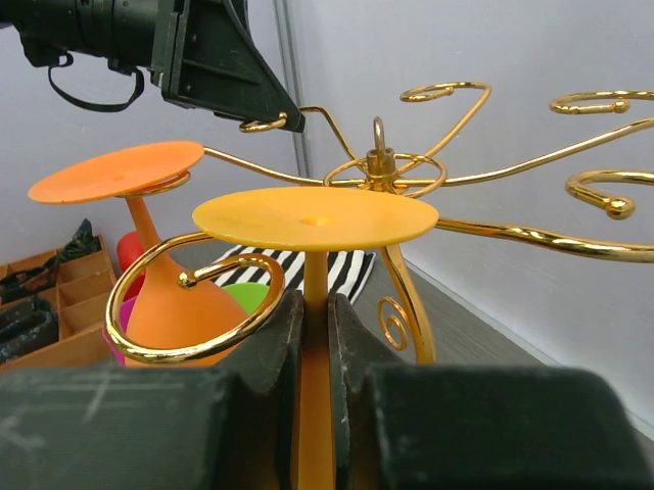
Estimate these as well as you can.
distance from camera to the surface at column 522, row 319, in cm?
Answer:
52.4 cm
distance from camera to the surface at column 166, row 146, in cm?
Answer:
19.6 cm
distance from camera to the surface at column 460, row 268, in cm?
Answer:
60.6 cm
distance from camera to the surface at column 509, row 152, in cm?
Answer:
46.3 cm
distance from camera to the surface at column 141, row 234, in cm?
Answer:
18.3 cm
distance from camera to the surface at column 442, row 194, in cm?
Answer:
58.7 cm
